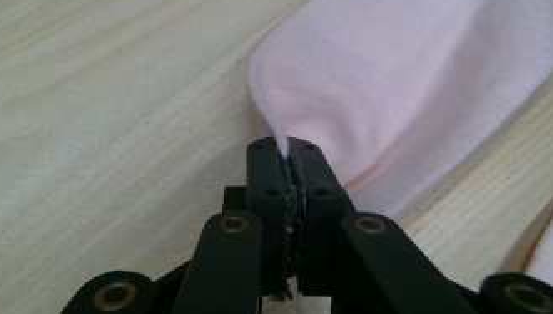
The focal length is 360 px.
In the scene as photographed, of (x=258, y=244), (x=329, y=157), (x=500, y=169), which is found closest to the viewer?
(x=258, y=244)

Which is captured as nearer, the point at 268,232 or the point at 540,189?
the point at 268,232

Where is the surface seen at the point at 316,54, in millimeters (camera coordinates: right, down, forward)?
(11, -30, 105)

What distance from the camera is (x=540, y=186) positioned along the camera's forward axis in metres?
0.12

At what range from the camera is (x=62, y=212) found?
106mm

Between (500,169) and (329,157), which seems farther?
(500,169)

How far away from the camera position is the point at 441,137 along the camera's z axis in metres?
0.12

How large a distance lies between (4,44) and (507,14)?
0.17 m

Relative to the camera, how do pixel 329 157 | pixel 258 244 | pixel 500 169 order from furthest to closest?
pixel 500 169
pixel 329 157
pixel 258 244

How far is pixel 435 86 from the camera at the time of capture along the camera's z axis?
0.13 m

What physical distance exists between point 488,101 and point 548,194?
0.116 feet

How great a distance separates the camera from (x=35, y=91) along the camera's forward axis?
11.3 centimetres

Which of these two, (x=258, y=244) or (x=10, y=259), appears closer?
(x=258, y=244)

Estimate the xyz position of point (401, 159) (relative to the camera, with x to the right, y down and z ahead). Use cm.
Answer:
(3.4, 0.1, 10.1)

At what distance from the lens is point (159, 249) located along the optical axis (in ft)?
0.35

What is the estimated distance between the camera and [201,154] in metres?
0.11

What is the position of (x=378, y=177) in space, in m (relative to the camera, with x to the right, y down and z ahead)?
(0.027, 0.006, 0.100)

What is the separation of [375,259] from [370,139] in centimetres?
4.4

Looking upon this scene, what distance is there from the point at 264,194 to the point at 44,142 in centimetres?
7.9

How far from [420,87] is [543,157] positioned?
0.159ft

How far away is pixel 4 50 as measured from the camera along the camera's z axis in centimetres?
11.4

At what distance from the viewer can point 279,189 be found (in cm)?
8.0

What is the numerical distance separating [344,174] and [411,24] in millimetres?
67
